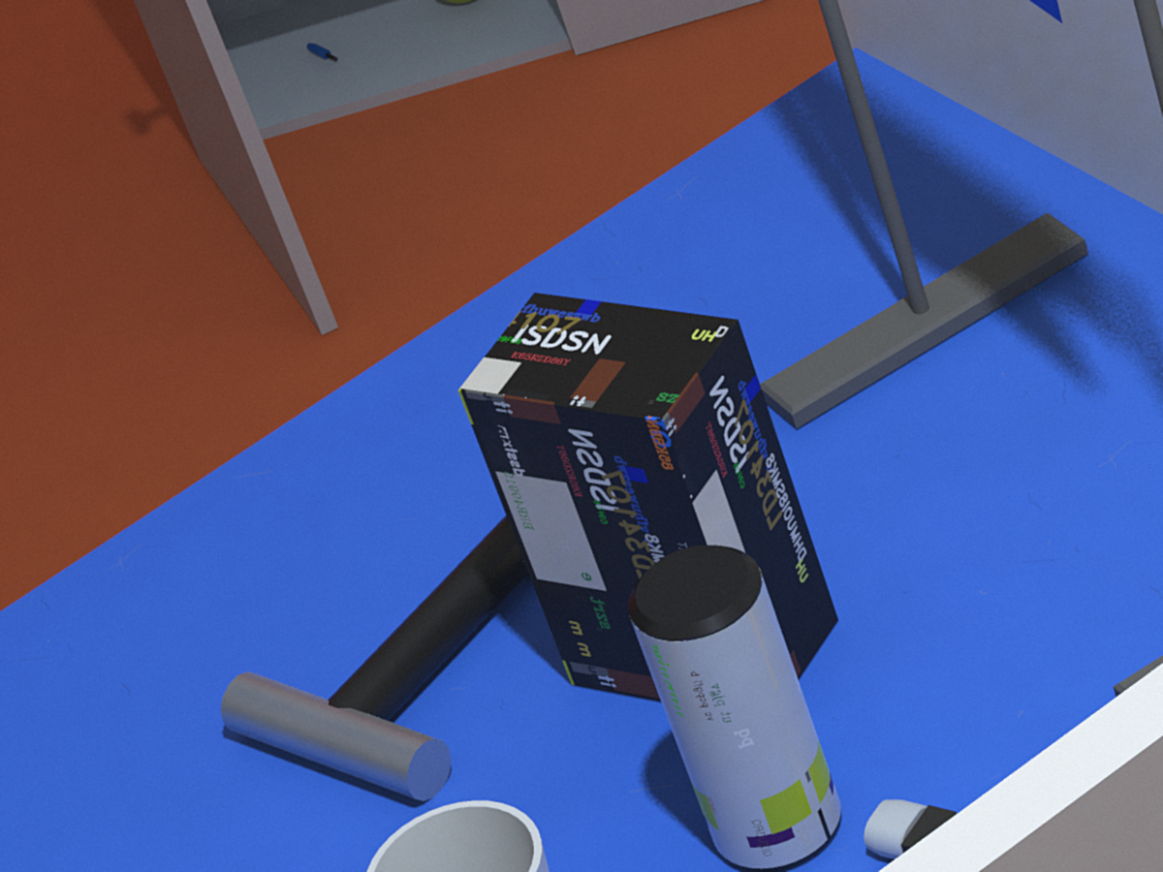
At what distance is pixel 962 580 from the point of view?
189.2 centimetres

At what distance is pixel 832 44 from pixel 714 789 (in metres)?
0.35

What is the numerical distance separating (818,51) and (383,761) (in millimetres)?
1784

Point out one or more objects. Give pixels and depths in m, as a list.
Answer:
- plug (902, 825): 1.765 m

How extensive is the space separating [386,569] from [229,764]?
0.13 m

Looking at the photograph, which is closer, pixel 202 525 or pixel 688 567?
pixel 688 567

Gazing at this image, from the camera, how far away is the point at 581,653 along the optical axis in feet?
6.21

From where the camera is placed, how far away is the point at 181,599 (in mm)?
2034

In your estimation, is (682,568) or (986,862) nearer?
(986,862)

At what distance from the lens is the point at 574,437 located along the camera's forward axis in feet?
5.89

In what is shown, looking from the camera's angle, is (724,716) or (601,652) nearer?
(724,716)

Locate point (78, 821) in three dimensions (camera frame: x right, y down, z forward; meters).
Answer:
(-0.216, 0.165, 1.935)

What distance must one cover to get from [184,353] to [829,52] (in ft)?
1.85

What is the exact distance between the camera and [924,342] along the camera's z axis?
2013mm

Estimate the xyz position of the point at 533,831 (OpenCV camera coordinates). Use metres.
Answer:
(-0.018, 0.148, 1.689)

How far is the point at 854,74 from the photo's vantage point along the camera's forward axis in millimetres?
1941

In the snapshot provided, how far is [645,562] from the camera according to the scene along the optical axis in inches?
71.90

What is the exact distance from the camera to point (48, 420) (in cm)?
349.1
